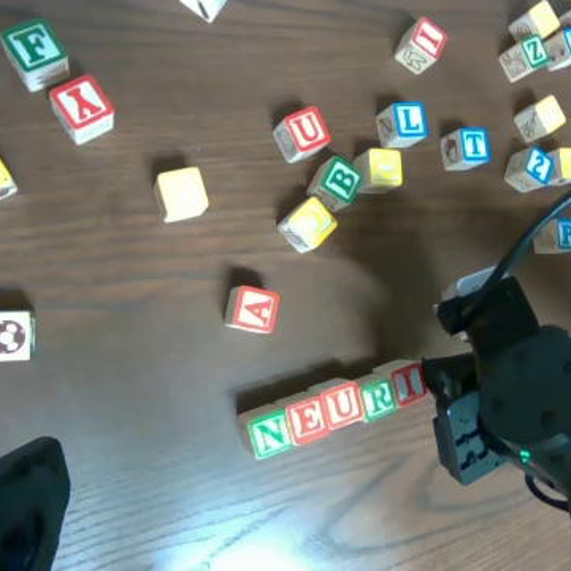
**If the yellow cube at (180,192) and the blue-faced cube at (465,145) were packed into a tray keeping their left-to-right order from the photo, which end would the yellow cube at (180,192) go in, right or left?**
Left

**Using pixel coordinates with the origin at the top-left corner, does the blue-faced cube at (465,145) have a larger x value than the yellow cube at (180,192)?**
Yes

